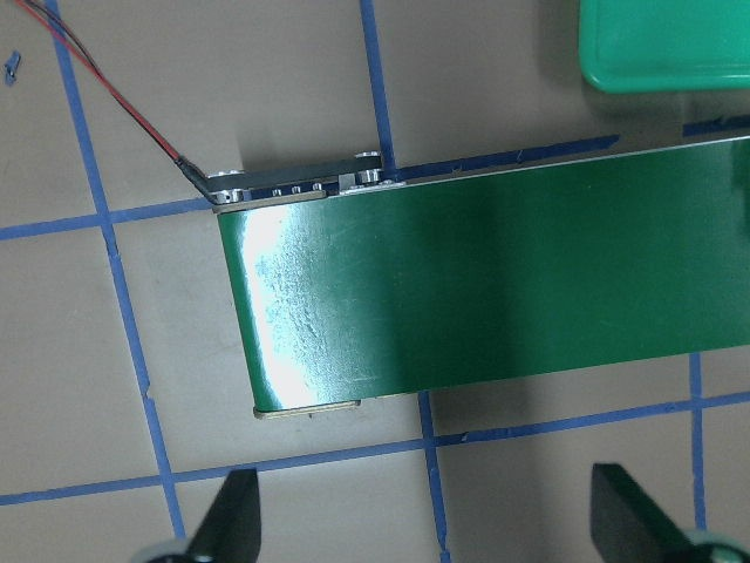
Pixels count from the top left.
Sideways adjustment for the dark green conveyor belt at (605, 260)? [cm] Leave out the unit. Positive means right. 14.6
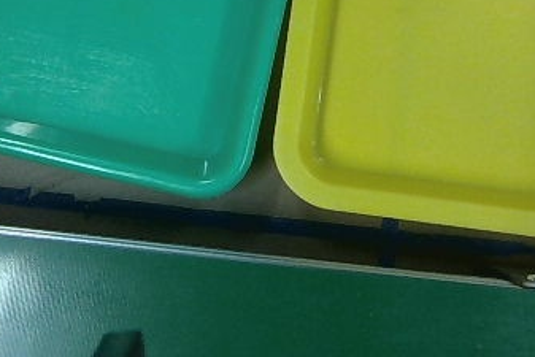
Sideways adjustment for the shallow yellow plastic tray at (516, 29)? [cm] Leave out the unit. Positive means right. 11.4
